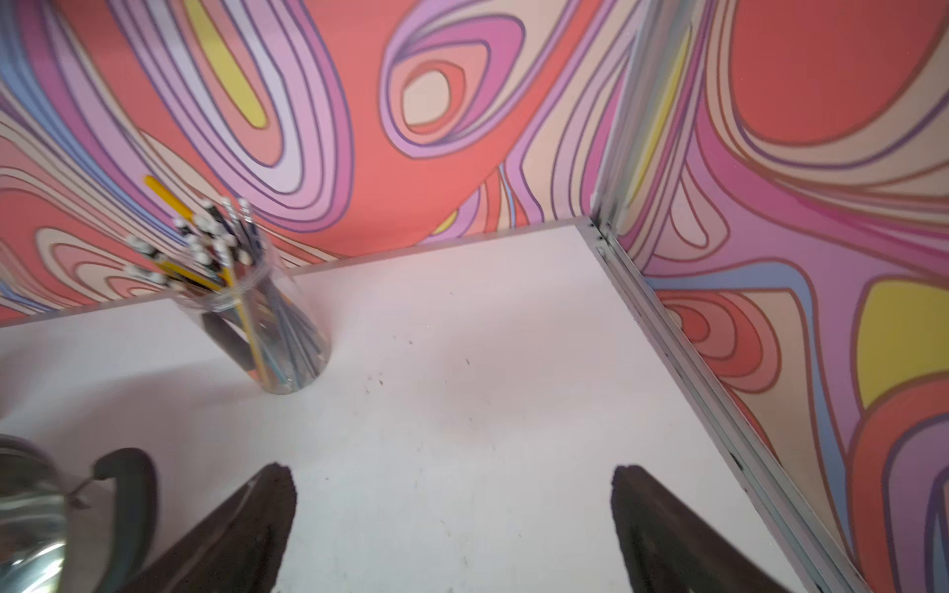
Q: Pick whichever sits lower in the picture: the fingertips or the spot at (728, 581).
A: The spot at (728, 581).
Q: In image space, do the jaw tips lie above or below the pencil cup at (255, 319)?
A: Below.
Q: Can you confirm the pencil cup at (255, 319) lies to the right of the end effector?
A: No.
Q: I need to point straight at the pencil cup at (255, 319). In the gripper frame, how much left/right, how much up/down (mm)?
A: Left 180 millimeters / down 60 millimeters.
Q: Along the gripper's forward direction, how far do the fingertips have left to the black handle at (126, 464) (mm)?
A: 72 millimeters.
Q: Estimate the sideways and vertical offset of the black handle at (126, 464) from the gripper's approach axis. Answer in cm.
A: Left 20.0 centimeters / down 8.5 centimeters.
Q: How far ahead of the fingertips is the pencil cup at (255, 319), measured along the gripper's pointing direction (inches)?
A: 7.4 inches.
